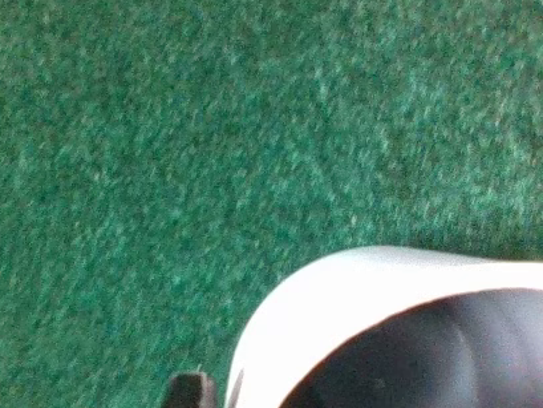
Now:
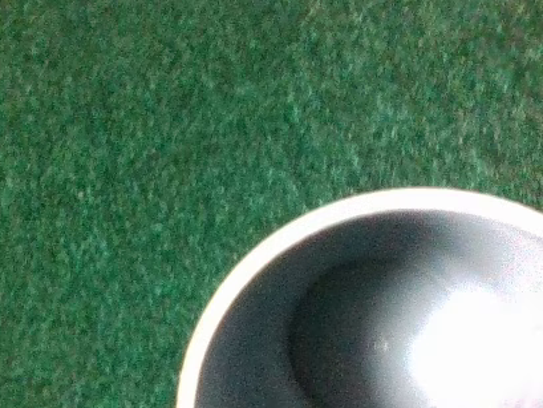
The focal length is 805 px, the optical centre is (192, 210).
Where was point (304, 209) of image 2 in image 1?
[329, 195]
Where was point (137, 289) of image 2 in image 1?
[155, 277]
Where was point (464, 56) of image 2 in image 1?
[504, 29]
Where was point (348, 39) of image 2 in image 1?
[381, 9]
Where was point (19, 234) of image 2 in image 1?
[33, 217]
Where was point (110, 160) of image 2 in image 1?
[127, 139]
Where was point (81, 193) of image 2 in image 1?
[97, 175]
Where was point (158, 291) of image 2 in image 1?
[177, 280]
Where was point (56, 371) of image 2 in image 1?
[72, 362]
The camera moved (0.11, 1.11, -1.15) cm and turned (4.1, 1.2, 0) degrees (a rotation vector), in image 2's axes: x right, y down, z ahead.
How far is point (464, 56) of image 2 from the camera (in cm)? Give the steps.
Match in image 1: (504, 29)
Lens distortion: small
With the camera's turn undone = (504, 29) rotated by (-4.1, -1.2, 0) degrees = (481, 90)
Disparity in y = 90 - 56 = 34 px
Pixels from centre = 90 - 210 = -120 px
Depth = (focal length * move down - pixels from centre * move ahead) / disparity = (805 * 1.11 - (-120) * (-1.15)) / 34 = (893.55 - 138) / 34 = 755.55 / 34 = 22.2 cm
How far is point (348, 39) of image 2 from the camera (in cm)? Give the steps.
Match in image 1: (381, 9)
Lens distortion: small
With the camera's turn undone = (381, 9) rotated by (-4.1, -1.2, 0) degrees = (361, 70)
Disparity in y = 70 - 39 = 31 px
Pixels from centre = 70 - 210 = -140 px
Depth = (focal length * move down - pixels from centre * move ahead) / disparity = (805 * 1.11 - (-140) * (-1.15)) / 31 = (893.55 - 161) / 31 = 732.55 / 31 = 23.6 cm
